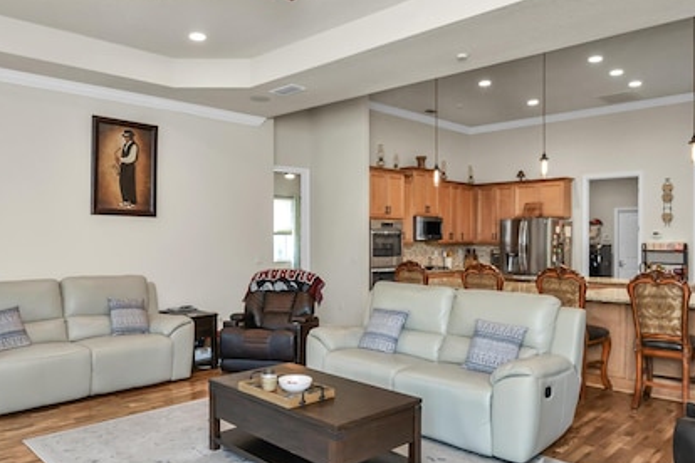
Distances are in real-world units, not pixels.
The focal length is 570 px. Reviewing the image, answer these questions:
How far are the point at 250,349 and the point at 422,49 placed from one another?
320 centimetres

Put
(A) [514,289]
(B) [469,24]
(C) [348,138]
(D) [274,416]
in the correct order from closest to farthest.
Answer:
(D) [274,416], (B) [469,24], (A) [514,289], (C) [348,138]

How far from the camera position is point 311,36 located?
5.11 m

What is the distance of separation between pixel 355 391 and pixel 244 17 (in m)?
3.09

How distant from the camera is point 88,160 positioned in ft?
18.5

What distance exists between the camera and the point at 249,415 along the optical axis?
3.37 meters

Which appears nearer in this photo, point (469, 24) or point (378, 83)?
point (469, 24)

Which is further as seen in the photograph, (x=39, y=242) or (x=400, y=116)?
(x=400, y=116)

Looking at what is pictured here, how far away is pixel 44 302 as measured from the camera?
16.5 feet

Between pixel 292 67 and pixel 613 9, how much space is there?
269 centimetres

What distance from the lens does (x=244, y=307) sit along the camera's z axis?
6.61 m

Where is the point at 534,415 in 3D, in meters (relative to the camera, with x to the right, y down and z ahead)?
(1.09, 1.07, 3.36)

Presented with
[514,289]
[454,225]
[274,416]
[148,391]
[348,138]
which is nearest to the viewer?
[274,416]

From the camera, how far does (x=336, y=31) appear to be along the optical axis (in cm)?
491

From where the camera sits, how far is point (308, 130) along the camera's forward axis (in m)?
7.97

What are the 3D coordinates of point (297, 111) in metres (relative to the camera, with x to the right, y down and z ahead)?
(-0.65, -1.55, 7.43)

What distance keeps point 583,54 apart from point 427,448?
4415 millimetres

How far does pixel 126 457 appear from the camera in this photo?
11.7 ft

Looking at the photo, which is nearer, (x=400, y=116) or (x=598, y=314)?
(x=598, y=314)

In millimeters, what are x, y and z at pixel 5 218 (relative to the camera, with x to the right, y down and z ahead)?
(-3102, -114, 5111)

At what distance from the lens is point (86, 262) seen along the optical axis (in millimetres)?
5651

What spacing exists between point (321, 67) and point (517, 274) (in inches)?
203

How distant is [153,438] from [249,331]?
1.89 m
